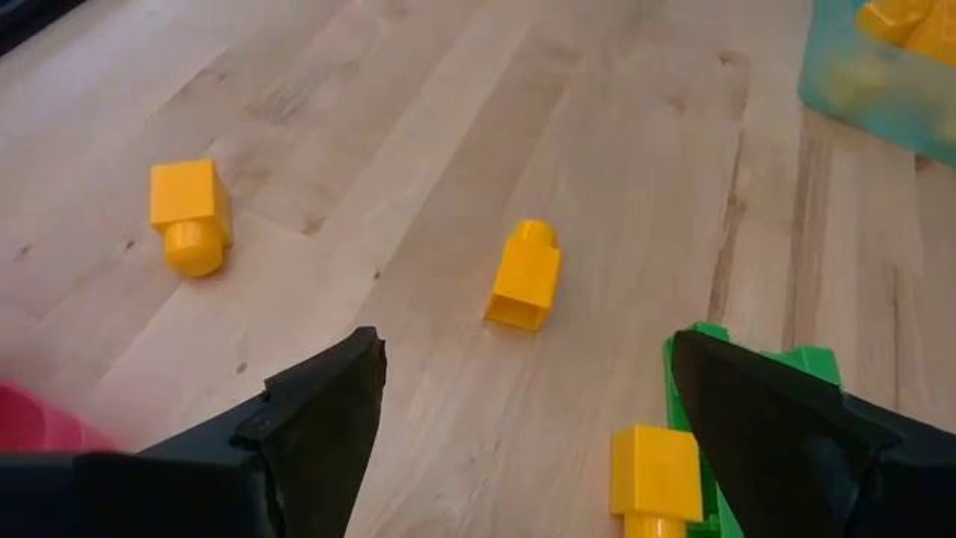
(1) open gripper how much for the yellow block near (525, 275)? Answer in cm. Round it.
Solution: about 3 cm
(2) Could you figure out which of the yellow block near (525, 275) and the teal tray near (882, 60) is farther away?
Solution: the teal tray
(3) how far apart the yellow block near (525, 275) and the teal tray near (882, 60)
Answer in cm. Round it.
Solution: about 35 cm
